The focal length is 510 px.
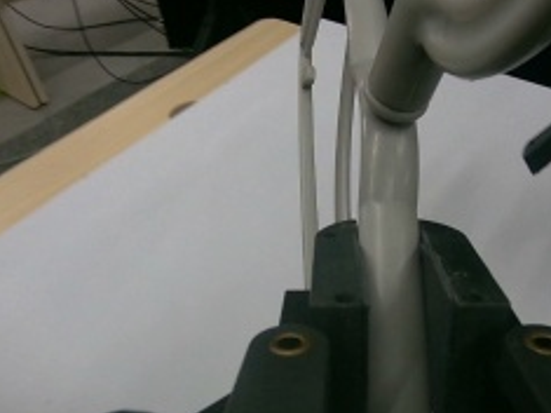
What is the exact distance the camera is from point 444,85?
57.4 cm

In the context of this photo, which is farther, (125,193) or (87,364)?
(125,193)

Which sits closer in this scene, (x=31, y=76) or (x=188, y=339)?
(x=188, y=339)

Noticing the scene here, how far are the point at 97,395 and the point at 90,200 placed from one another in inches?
7.57

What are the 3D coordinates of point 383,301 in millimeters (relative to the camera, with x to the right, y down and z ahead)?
(19, 17, 89)

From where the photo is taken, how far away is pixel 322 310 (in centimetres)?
7.6

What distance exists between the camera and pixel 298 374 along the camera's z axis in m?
0.06

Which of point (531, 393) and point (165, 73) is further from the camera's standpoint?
point (165, 73)

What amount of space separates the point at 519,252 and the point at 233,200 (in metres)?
0.25

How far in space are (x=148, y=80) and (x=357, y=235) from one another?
5.823 ft

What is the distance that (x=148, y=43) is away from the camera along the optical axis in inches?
77.21

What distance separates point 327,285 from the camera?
0.08 meters

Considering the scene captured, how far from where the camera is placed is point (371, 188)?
0.10 metres

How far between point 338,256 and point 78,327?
0.34 metres

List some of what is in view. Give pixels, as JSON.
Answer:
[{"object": "grey hanger", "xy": [392, 181]}]

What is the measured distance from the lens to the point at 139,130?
0.58 m

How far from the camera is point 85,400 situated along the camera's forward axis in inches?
13.55

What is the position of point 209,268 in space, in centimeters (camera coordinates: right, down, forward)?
(-5.1, 5.0, 41.4)
